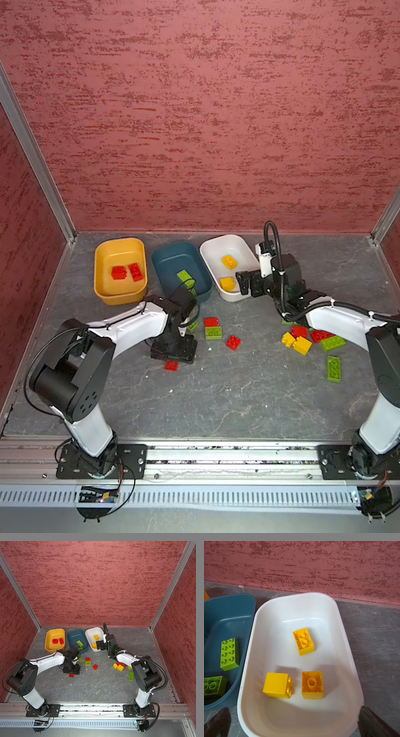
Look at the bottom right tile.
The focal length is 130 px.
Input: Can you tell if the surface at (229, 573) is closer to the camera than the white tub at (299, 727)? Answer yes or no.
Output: no
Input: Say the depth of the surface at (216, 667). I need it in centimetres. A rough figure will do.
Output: around 27cm
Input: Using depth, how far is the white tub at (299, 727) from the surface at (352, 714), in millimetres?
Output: around 86mm
